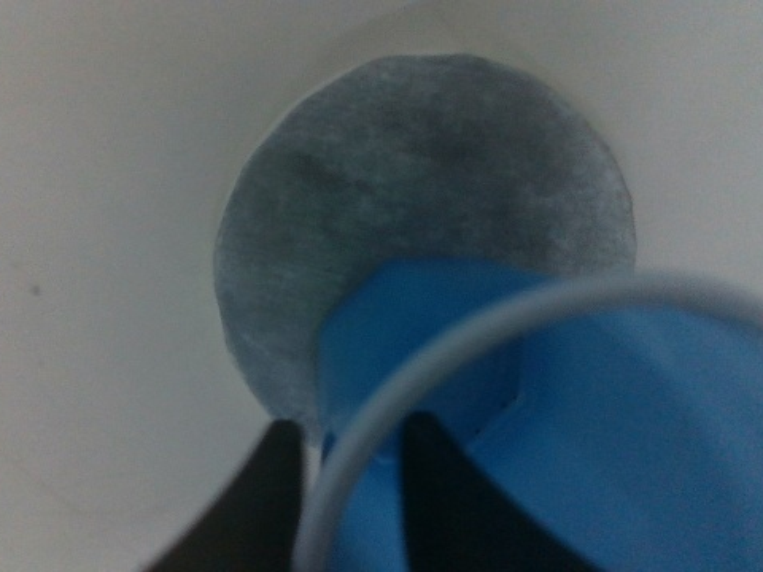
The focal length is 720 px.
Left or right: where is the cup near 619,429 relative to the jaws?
Right.

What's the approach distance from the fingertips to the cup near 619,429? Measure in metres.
Approximately 0.042 m.

